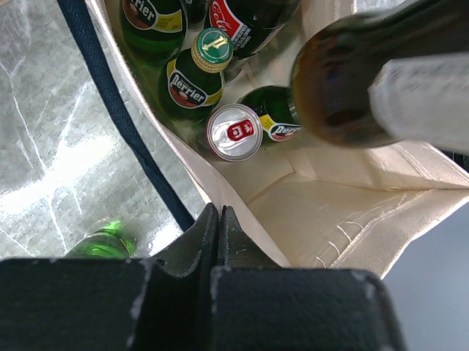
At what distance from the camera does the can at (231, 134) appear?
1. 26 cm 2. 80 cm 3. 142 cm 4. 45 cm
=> 1
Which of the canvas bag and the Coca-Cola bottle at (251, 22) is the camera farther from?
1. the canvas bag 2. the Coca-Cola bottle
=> 1
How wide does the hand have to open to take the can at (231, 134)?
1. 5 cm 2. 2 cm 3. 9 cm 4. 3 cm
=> 1
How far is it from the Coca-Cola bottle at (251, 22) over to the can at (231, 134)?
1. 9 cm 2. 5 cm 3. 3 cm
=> 1
